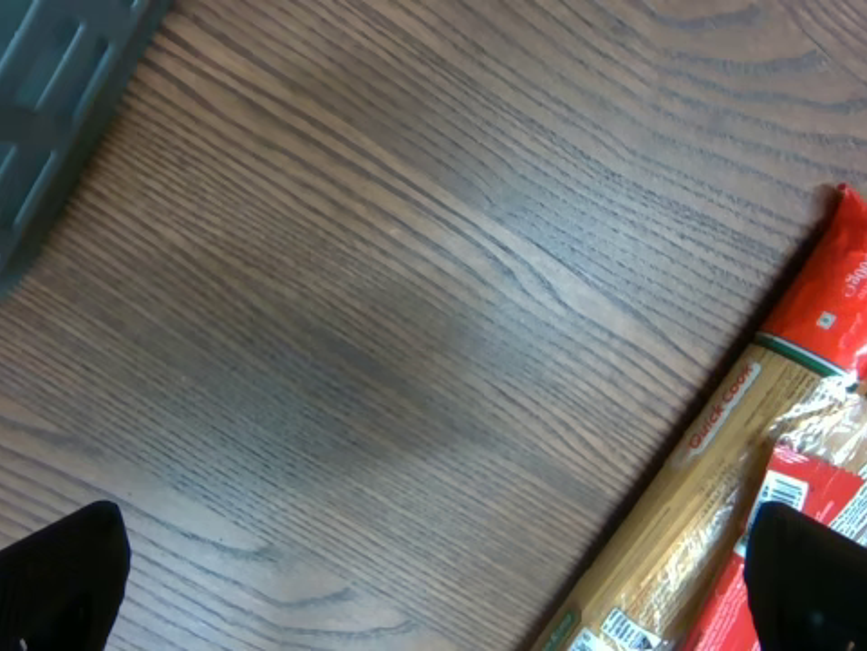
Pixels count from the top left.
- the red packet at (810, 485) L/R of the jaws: Right.
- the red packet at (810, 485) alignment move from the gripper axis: 5in right / 3in down.
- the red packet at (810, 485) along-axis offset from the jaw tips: 4in.
